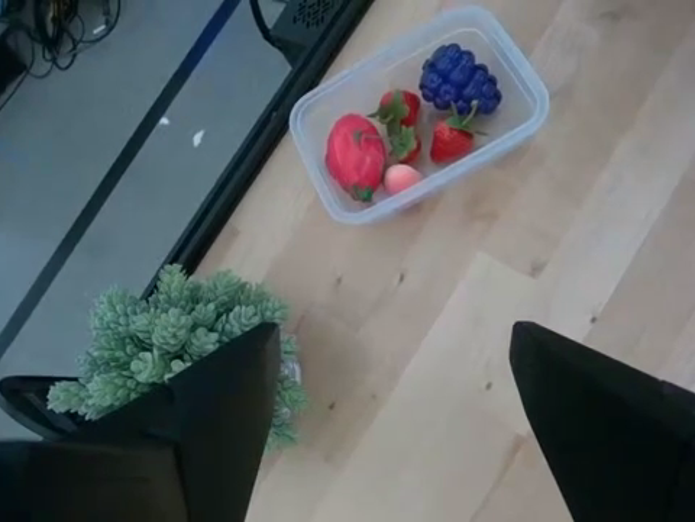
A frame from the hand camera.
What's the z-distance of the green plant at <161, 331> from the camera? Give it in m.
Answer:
It's roughly 0.259 metres from the lens.
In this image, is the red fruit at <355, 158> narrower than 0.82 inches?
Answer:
No.
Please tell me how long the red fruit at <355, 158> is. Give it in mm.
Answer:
Maybe 63 millimetres.
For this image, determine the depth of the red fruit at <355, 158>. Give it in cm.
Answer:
Its depth is about 35.1 centimetres.
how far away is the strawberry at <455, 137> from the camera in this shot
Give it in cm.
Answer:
It's roughly 34.7 centimetres from the lens.
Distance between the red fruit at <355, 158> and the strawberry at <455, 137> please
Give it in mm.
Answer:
Around 76 millimetres.
